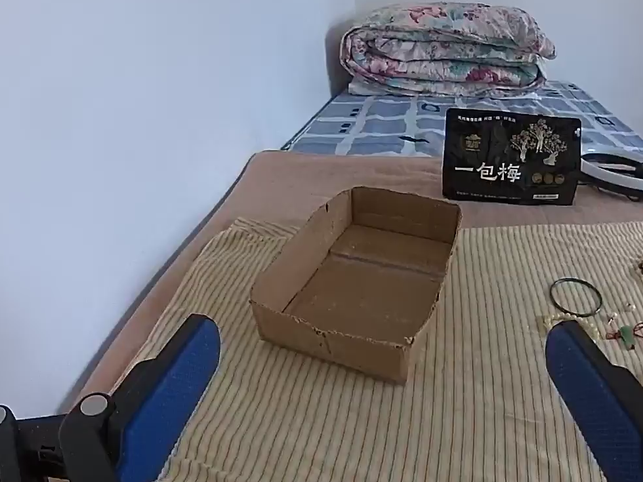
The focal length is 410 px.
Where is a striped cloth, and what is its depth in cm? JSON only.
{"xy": [302, 463], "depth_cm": 28.1}
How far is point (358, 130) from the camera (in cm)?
105.2
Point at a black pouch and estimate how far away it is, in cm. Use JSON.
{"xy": [524, 159], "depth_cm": 63.4}
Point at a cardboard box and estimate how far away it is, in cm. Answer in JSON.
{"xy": [352, 289], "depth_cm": 46.7}
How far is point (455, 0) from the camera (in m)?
1.602
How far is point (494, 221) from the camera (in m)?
0.606
